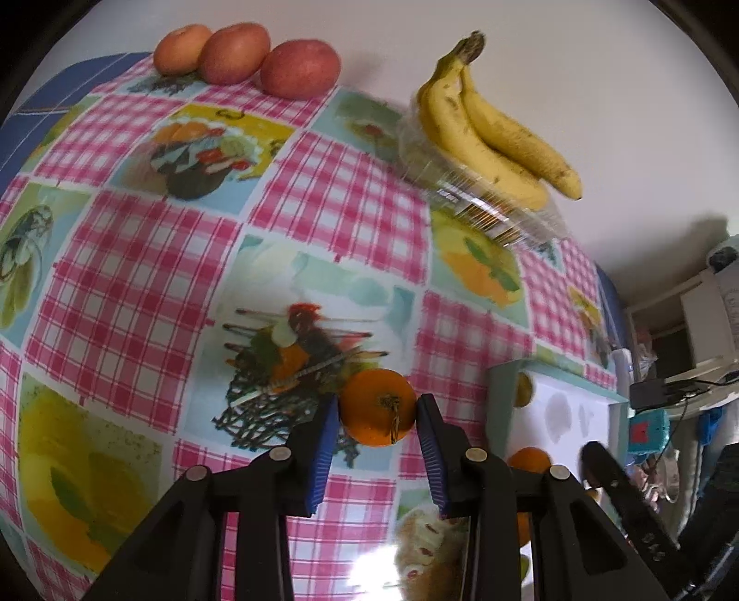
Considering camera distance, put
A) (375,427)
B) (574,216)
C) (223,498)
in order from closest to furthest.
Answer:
(223,498), (375,427), (574,216)

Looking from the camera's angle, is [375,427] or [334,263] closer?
[375,427]

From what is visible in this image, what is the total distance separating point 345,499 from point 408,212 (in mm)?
206

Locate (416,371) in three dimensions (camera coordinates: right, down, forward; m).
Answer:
(0.027, 0.030, 0.176)

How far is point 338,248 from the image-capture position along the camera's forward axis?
174 mm

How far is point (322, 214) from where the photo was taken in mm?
176

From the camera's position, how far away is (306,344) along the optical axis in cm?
15.2

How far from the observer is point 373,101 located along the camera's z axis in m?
0.27

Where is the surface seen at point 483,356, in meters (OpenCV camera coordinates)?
(0.083, 0.024, 0.202)

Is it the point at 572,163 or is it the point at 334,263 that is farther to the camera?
the point at 572,163

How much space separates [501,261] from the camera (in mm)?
252

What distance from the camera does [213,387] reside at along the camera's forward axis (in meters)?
0.12

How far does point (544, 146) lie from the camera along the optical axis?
0.653 ft

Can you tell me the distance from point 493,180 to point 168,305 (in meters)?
0.24

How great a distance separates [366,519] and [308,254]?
160 mm

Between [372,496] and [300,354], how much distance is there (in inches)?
3.58

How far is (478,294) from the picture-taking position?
21.5 cm
